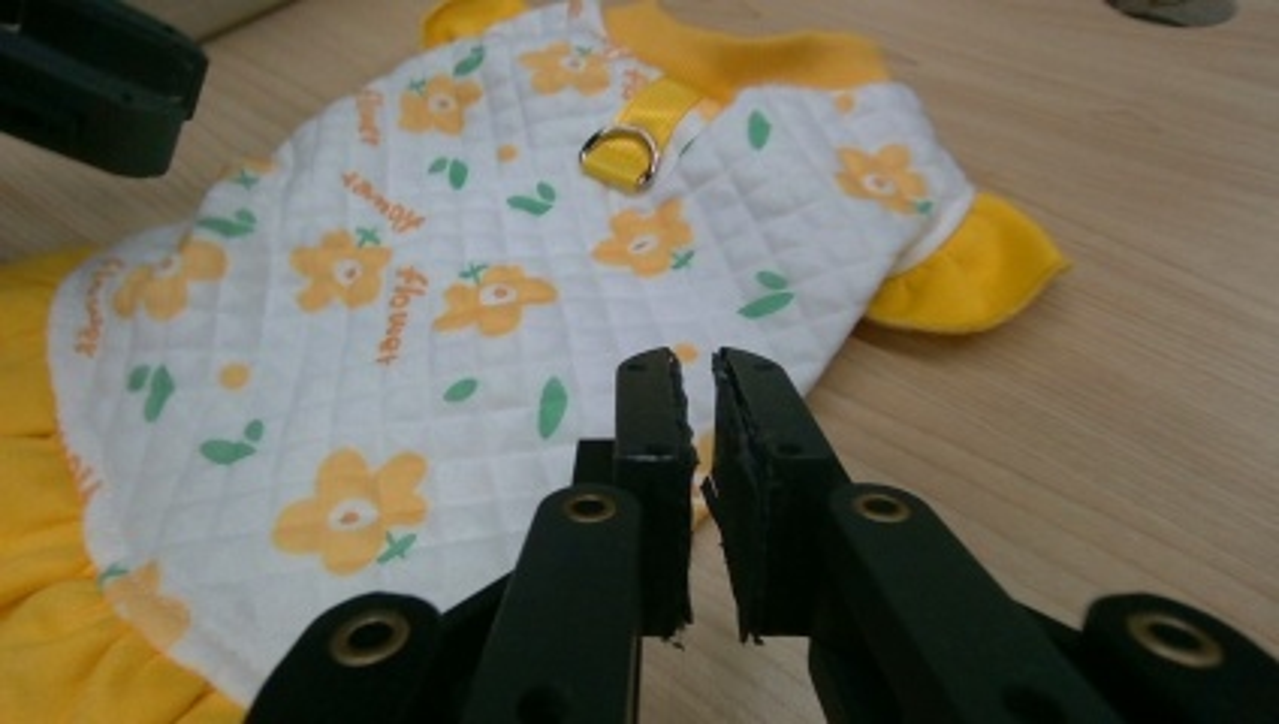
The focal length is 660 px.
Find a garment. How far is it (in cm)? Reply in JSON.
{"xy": [339, 351], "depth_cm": 16.2}
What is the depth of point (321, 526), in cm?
13.0
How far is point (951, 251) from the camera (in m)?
0.176
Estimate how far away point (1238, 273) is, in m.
0.180
